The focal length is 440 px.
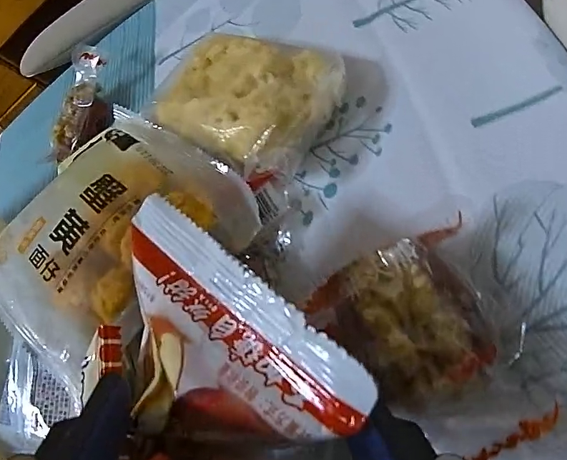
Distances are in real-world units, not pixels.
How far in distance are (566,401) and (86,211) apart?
0.194 meters

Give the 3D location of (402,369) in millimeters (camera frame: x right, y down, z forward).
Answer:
(35, 39, 118)

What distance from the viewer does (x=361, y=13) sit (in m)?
0.206

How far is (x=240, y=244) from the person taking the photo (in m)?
0.173

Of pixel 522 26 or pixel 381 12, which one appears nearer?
pixel 522 26

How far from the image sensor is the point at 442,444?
12.7 cm

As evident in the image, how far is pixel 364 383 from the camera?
0.089m

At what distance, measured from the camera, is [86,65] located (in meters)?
0.264

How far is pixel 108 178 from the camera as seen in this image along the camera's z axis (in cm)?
17.5

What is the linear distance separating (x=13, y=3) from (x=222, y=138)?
3.433 feet

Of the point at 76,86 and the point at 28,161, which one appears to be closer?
the point at 76,86

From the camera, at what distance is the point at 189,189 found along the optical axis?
0.573ft

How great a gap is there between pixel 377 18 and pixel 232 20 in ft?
0.326

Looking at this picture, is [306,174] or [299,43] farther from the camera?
[299,43]

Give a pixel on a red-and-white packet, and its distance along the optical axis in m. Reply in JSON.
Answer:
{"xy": [248, 337], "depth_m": 0.102}

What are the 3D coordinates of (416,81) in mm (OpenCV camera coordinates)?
(59, -66, 179)

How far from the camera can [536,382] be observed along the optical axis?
4.75 inches

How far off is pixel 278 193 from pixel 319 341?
10.1 centimetres
